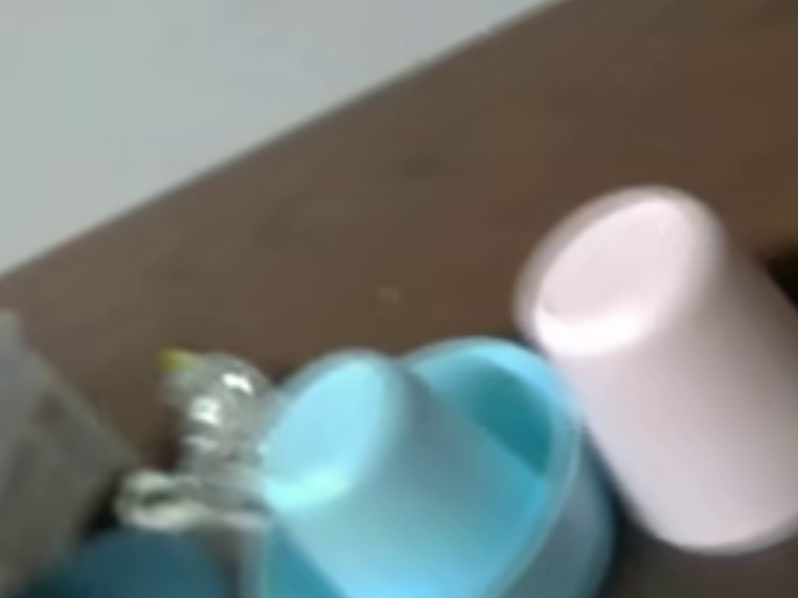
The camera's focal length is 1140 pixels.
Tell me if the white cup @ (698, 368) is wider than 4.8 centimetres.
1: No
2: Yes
2
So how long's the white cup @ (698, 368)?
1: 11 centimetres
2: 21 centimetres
1
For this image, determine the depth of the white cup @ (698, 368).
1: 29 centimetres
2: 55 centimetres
1
